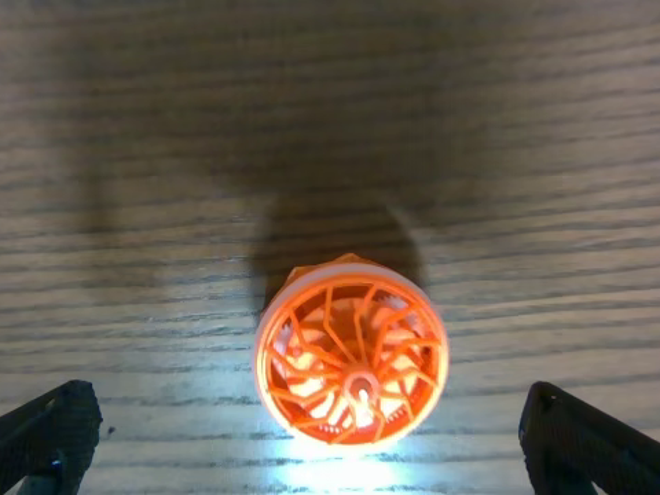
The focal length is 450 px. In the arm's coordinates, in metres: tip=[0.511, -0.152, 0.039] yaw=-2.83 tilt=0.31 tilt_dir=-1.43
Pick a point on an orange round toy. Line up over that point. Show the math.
Orange round toy: pixel (351, 344)
Going straight down, the gripper lands at: (294, 369)
Error right in the image ≈ 0.014 m
Error up in the image ≈ 0.006 m
Image right, in the arm's axes = (cos(yaw), sin(yaw)) = (cos(-2.83), sin(-2.83)) = (-0.952, -0.307)
Image up, in the arm's axes = (-sin(yaw), cos(yaw)) = (0.307, -0.952)
Move = error right × image right + error up × image up = 0.014 × (-0.952, -0.307) + 0.006 × (0.307, -0.952) = (-0.011, -0.010) m
New position = tip + move = (0.511, -0.152) + (-0.011, -0.010) = (0.500, -0.162) m
Distance to move = √((-0.011)² + (-0.010)²) = 0.015 m
Already lined up (within 0.02 m)? 0.015 < 0.02, so yes
